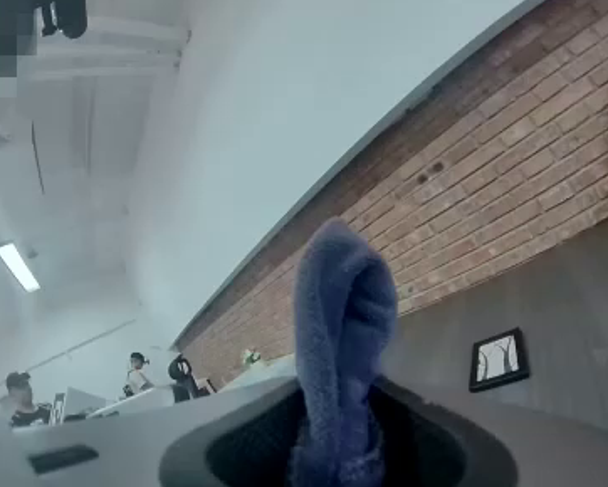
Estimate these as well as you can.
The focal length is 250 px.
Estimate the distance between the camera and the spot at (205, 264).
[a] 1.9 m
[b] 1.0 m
a
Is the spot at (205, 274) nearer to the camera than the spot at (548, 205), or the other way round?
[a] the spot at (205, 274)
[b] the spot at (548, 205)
b
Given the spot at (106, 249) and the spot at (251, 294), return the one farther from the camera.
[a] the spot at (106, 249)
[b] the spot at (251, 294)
a
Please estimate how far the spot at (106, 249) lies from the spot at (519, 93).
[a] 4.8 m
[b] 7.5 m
a
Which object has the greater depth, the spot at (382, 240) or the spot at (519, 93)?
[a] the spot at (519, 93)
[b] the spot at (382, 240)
b
